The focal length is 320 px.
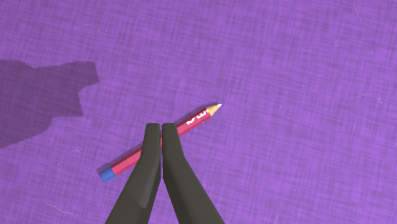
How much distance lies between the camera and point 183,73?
0.898ft

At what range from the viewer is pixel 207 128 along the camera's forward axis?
273 millimetres

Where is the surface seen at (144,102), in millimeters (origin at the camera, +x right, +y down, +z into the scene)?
(-48, -8, 270)

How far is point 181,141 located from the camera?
271 millimetres

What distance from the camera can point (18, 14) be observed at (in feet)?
0.862

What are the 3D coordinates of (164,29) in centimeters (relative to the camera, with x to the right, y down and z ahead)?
(-3.1, -7.3, 27.4)

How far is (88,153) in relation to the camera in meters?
0.264

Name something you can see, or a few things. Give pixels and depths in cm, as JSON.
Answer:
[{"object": "pencil", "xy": [135, 155], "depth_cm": 25.8}]

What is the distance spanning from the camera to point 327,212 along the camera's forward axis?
10.99 inches

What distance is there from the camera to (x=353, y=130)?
284mm

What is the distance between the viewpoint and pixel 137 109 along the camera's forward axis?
0.269m
